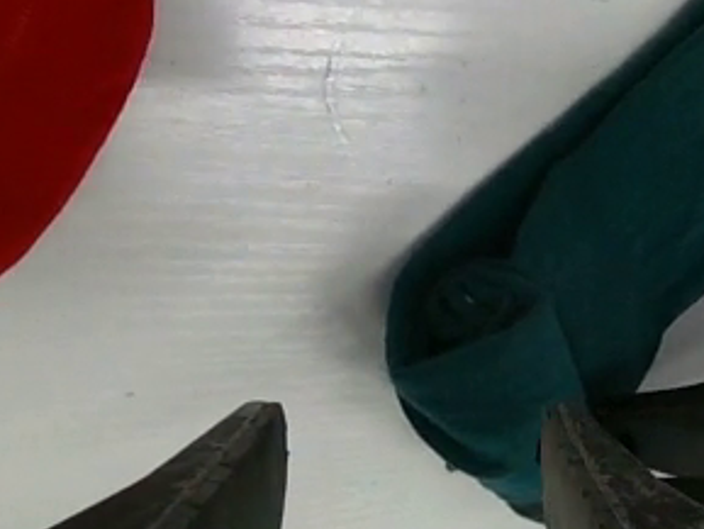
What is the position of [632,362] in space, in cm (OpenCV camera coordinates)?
(7.9, 2.7, 26.0)

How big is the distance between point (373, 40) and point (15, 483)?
12.4 cm

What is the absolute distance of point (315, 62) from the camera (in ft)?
0.628

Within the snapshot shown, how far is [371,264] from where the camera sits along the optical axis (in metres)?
0.224

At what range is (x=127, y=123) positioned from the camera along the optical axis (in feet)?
0.600

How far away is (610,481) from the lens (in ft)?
0.336

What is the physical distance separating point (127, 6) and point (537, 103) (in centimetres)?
9.8

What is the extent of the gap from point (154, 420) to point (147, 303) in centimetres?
3.2

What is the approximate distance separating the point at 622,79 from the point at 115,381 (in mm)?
136

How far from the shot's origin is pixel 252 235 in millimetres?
207

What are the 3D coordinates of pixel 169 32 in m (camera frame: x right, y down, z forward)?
(-0.032, -0.041, 0.177)

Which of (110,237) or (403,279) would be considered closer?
(110,237)

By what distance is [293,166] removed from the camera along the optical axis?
20.2cm

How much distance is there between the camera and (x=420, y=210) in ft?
0.727

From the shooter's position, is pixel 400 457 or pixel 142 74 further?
pixel 400 457

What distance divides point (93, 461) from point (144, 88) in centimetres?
8.9

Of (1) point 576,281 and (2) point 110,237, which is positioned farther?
(1) point 576,281

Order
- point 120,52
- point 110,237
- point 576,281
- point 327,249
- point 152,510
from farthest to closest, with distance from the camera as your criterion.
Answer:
1. point 576,281
2. point 327,249
3. point 110,237
4. point 120,52
5. point 152,510

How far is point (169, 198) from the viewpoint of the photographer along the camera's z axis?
19.4 centimetres

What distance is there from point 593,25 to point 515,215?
0.160 feet

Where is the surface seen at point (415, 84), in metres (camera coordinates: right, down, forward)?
(0.014, -0.038, 0.203)

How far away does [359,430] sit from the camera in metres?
0.252

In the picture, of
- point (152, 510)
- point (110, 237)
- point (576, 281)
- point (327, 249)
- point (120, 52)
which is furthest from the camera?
point (576, 281)
